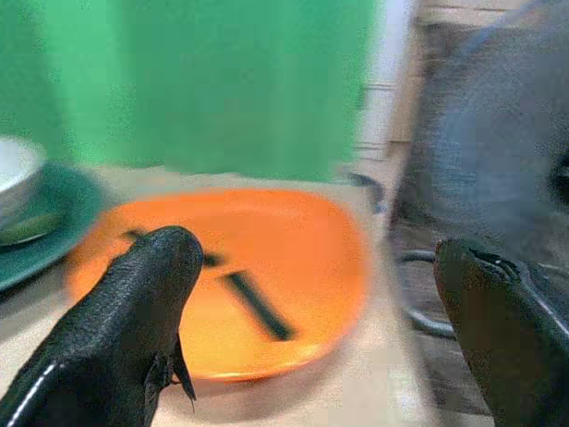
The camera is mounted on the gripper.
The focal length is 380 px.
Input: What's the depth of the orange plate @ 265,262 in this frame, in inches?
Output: The orange plate @ 265,262 sits about 12.2 inches away.
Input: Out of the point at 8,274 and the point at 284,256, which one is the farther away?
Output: Farther: the point at 284,256
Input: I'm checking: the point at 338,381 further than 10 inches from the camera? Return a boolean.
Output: false
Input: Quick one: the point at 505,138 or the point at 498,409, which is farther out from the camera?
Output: My answer is the point at 505,138.
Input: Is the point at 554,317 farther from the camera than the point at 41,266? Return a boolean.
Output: false
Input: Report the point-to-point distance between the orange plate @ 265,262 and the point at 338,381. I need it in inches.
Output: That's roughly 4.6 inches.
